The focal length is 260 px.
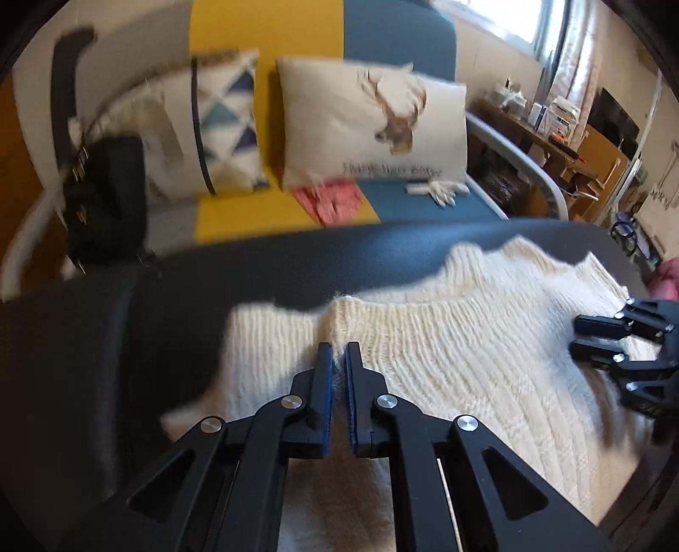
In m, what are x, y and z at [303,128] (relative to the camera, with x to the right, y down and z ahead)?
(-0.067, -0.324, 0.476)

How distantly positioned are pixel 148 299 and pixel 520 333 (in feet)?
0.811

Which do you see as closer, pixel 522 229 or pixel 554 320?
pixel 554 320

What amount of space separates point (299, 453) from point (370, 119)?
58.0 cm

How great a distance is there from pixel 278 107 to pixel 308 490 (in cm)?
66.0

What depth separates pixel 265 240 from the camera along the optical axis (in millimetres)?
193

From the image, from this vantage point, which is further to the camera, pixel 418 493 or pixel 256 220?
pixel 256 220

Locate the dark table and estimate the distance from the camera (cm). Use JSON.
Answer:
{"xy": [127, 340], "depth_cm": 12.9}

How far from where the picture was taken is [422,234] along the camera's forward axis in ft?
0.687

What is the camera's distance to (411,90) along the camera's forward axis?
1.517 ft

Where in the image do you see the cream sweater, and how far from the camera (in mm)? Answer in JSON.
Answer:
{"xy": [446, 374], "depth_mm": 111}

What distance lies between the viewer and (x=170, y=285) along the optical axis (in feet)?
0.515

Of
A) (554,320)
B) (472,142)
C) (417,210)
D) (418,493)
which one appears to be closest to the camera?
(418,493)

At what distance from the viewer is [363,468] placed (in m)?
0.081

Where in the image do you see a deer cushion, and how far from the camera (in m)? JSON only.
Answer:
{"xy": [374, 128], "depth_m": 0.489}

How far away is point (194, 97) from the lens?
1.140 feet

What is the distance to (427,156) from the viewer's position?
56.8cm

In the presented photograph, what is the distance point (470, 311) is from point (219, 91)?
536 millimetres

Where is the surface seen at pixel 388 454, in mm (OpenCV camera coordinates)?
(15, 49, 62)

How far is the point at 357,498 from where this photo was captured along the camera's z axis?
7.5cm
